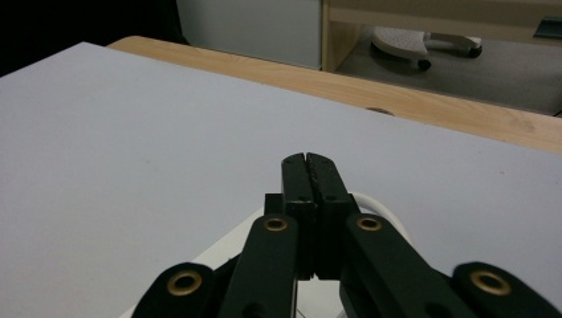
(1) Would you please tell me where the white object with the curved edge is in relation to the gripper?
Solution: It is on the pale surface, partly hidden beneath the black gripper.
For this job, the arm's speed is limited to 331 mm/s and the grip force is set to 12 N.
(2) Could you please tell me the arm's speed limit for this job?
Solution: 331 mm/s
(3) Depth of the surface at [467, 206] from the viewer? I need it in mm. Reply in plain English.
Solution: Seen from the camera, the surface at [467, 206] lies at a depth of 221 mm.
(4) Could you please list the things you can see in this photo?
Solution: I can see a black gripper, a table with a pale top and wooden edge, a white object partly hidden by the gripper, and a wheeled base on the floor.
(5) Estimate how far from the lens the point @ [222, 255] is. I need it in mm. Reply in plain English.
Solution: The camera sees the point @ [222, 255] at a depth of 181 mm.
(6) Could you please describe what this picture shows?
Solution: A black gripper with closed fingers is held over a pale tabletop with a white object partly hidden behind it, and a grey floor with a wheeled base is visible in the background.
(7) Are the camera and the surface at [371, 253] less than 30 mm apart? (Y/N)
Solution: N
